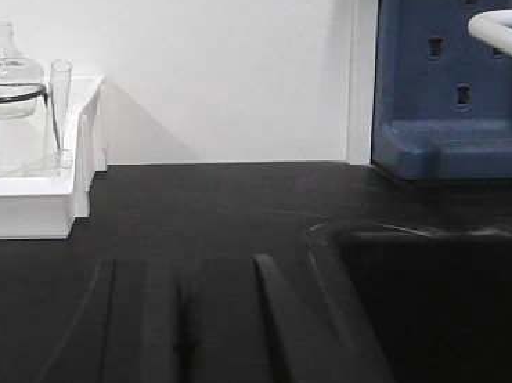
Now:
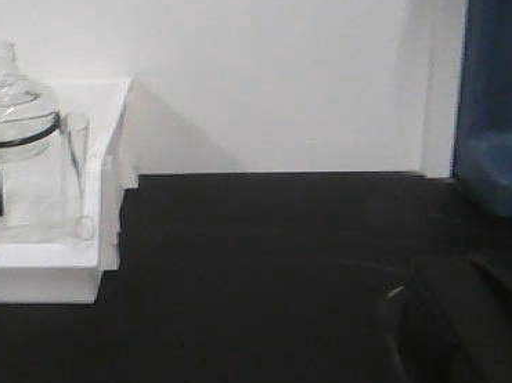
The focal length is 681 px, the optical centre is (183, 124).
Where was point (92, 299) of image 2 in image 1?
[65, 234]
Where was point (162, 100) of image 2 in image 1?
[129, 96]
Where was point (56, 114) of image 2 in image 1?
[42, 85]
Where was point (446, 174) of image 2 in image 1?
[366, 162]
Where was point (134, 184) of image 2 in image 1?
[103, 167]
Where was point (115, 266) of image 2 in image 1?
[86, 213]
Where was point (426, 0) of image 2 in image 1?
[344, 13]
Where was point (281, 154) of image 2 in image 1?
[230, 145]
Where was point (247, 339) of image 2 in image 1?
[194, 255]
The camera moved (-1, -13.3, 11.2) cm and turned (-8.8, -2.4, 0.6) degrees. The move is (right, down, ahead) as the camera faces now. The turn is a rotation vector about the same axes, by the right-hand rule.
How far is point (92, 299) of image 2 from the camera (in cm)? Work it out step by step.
Same point in image 1: (65, 234)
Lens distortion: small
Without the rotation = (65, 234) rotated by (8.8, 2.4, -0.6) degrees = (96, 129)
Parallax in y = 129 - 299 = -170 px
Pixels from centre = 129 - 124 = 5 px
Depth = (focal length * move down - pixels from centre * move ahead) / parallax = (681 * (-13.3) - 5 * 11.2) / (-170) = (-9057.3 - 56) / (-170) = -9113.3 / (-170) = 53.6 cm
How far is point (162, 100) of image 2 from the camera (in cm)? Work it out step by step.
Same point in image 1: (129, 96)
Lens distortion: small
Without the rotation = (129, 96) rotated by (8.8, 2.4, -0.6) degrees = (156, -10)
Parallax in y = -10 - 100 = -110 px
Pixels from centre = -10 - 124 = -134 px
Depth = (focal length * move down - pixels from centre * move ahead) / parallax = (681 * (-13.3) - (-134) * 11.2) / (-110) = (-9057.3 - (-1500.8)) / (-110) = -7556.5 / (-110) = 68.7 cm
